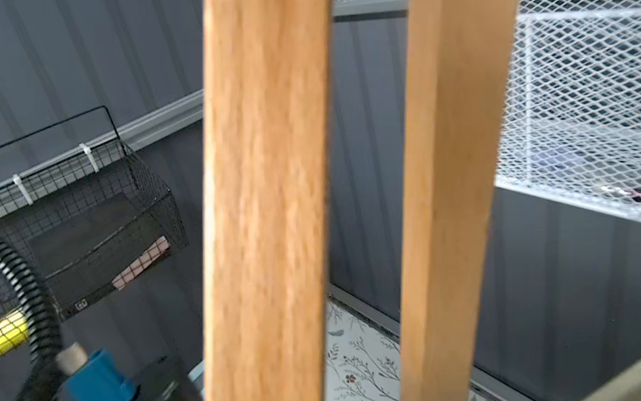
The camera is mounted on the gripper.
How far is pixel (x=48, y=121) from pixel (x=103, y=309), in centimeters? 25.7
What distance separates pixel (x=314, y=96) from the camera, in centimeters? 6.5
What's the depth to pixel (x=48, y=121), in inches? 21.4
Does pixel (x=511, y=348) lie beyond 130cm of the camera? no
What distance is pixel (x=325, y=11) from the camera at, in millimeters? 65
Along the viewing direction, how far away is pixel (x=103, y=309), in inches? 24.8
